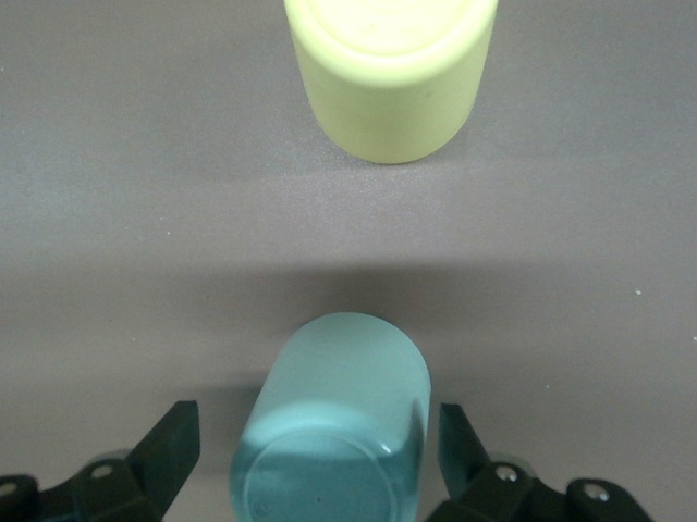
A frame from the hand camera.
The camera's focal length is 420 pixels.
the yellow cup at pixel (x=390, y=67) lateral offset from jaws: 2.1 cm right
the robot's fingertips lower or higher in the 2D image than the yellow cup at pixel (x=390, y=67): lower
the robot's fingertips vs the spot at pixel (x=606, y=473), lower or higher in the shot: higher
